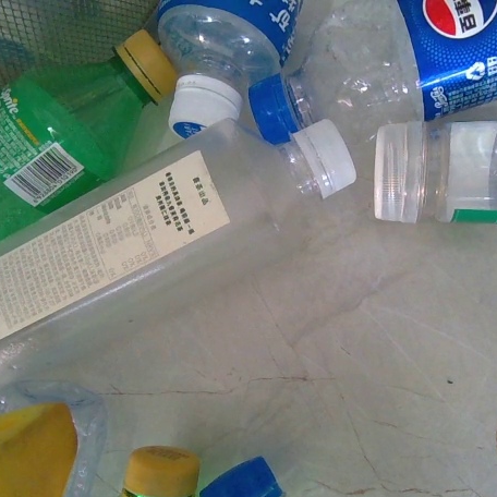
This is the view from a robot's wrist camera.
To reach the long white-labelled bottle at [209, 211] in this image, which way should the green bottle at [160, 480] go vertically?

up

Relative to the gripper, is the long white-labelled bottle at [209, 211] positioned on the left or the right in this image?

left

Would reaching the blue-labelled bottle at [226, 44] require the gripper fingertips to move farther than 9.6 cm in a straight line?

Yes

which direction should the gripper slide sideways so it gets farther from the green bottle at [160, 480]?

right

